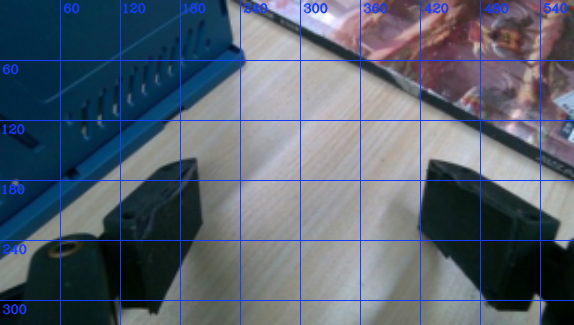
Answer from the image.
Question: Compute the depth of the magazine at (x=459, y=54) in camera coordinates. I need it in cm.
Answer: 12.8 centimetres.

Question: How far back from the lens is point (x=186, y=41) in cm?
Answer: 11.3 centimetres.

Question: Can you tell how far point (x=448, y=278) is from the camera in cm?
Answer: 9.1 centimetres.

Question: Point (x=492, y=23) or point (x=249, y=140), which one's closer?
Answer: Point (x=249, y=140).

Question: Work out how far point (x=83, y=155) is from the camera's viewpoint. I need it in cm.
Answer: 10.6 centimetres.

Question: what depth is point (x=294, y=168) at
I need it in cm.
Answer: 11.1 centimetres.

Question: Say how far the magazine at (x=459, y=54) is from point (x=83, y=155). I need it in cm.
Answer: 15.8 centimetres.

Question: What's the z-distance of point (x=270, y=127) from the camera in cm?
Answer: 11.9 centimetres.

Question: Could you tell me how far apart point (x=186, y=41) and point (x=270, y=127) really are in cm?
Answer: 4.6 centimetres.

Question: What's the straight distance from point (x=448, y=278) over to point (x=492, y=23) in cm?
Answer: 12.0 centimetres.

